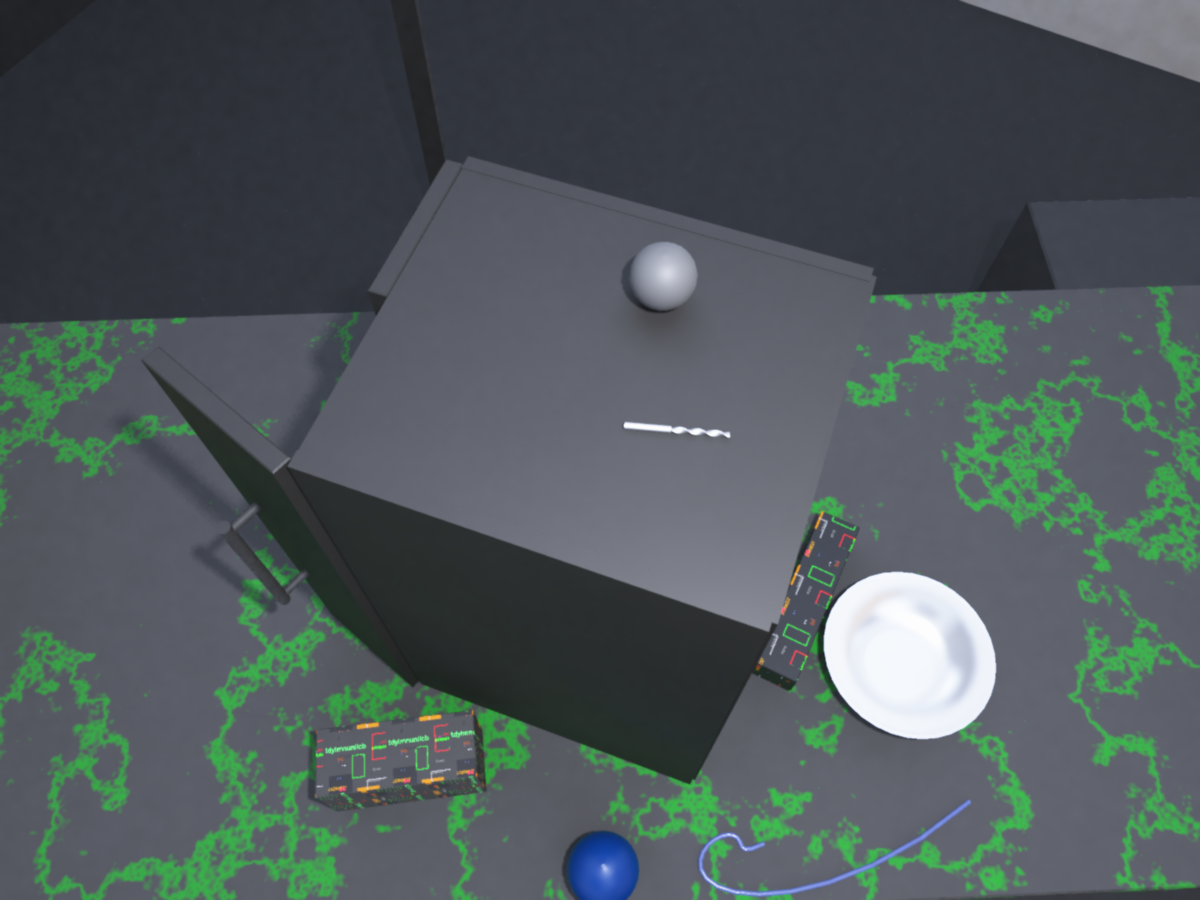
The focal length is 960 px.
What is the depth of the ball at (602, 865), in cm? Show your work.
Actual size ≈ 6.3 cm
Edge pixels: (568, 865), (638, 865)
Size in the image = 638 - 568 = 70 px
Distance from the camera = focal length × actual size / size in the image = 960 × 6.3 / 70 = 86.4 cm
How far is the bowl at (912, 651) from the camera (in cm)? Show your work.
Actual size ≈ 16.6 cm
Edge pixels: (855, 710), (964, 600)
Size in the image = √((964 - 855)² + (710 - 600)²) = 155 px
Distance from the camera = focal length × actual size / size in the image = 960 × 16.6 / 155 = 102.8 cm
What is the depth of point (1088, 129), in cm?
268.9
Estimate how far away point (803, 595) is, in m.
1.010
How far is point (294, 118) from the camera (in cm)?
269.7
